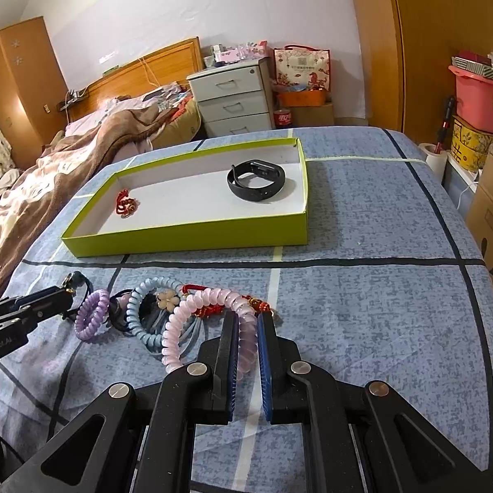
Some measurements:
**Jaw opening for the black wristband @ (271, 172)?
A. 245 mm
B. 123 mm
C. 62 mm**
C.

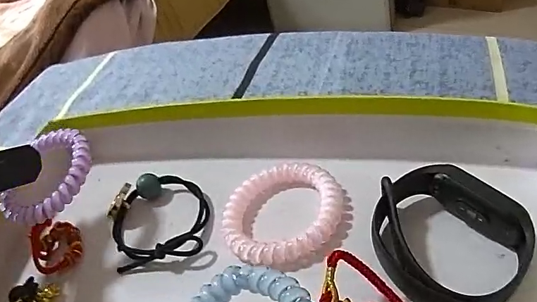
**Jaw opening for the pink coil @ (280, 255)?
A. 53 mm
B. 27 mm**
A.

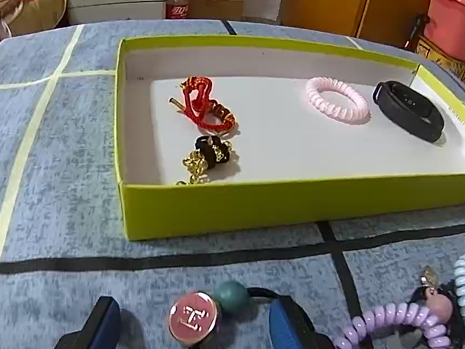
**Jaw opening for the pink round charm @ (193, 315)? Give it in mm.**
19 mm

